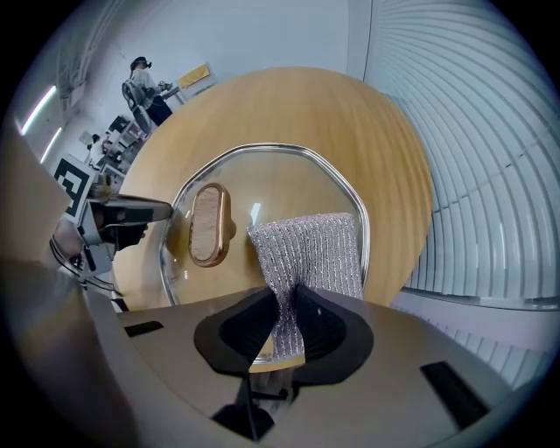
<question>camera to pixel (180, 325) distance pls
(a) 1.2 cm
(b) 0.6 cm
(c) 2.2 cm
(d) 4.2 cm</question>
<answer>d</answer>
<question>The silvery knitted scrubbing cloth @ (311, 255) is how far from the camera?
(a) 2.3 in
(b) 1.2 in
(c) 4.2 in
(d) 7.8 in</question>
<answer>c</answer>
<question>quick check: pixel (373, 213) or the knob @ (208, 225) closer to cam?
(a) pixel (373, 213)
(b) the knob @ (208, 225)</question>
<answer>b</answer>
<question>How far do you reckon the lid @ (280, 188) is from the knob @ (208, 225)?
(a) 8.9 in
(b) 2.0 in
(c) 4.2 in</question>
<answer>c</answer>
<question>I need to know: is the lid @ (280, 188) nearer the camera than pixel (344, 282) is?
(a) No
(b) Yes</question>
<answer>a</answer>
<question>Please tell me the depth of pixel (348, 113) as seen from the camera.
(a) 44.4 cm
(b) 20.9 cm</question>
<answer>b</answer>
